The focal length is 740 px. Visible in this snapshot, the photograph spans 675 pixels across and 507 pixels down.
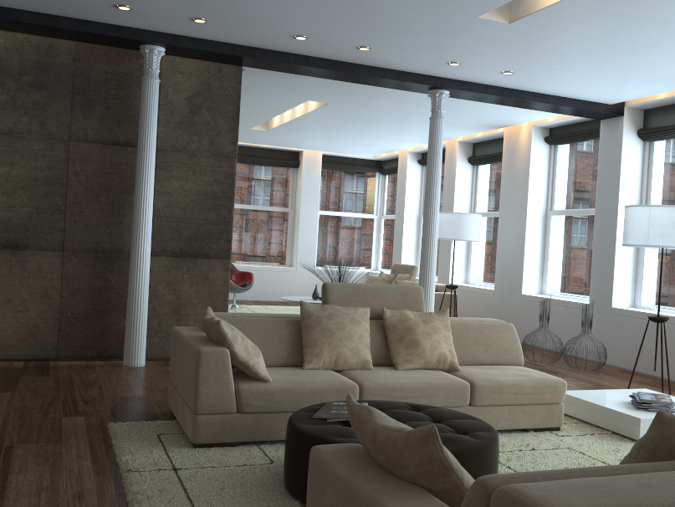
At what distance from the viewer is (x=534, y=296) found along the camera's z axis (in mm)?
9903

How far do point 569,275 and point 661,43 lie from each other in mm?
4338

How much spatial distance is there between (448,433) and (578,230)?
6.80 metres

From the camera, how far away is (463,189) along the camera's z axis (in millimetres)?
12123

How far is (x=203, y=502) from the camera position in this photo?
3382 mm

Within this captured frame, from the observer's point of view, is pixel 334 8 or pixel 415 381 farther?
pixel 334 8

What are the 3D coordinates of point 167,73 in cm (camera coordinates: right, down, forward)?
(-161, -171, 707)

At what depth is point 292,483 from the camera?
3.47 m

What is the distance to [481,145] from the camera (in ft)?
39.0

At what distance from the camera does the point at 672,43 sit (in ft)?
19.3

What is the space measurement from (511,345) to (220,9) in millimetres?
3442

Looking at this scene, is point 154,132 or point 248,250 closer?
point 154,132

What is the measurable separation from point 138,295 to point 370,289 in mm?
2470

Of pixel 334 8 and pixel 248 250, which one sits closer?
pixel 334 8

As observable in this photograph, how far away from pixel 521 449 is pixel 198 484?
2045mm

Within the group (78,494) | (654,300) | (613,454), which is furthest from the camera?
(654,300)

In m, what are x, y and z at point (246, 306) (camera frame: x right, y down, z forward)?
(-1.58, 0.92, 12.97)

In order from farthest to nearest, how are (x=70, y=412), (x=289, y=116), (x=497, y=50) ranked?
(x=289, y=116) > (x=497, y=50) > (x=70, y=412)

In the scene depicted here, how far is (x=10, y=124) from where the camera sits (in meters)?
6.61

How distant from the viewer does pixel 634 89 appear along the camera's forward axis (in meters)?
7.56

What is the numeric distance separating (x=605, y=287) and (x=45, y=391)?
6.15 m

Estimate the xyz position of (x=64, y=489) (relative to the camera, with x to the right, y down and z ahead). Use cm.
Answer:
(-127, 110, 351)

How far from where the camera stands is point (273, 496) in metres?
3.50
